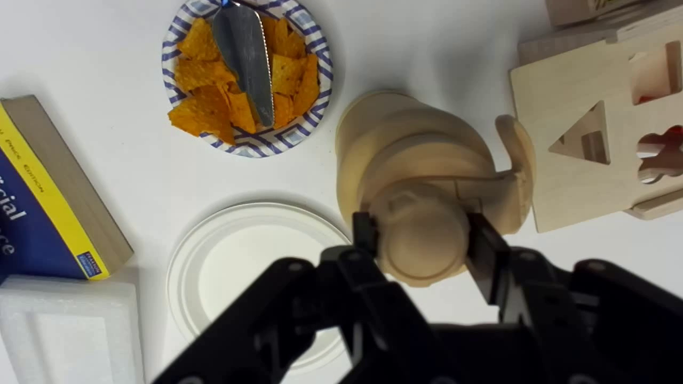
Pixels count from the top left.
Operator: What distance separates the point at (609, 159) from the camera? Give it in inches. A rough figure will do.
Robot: 11
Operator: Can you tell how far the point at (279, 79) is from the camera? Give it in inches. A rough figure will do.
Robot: 14
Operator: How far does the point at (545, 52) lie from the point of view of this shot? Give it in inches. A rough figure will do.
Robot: 13
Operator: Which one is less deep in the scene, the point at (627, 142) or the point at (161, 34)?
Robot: point at (627, 142)
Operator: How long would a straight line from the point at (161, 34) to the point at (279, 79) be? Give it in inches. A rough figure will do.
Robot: 5
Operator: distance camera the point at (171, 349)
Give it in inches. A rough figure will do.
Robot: 19
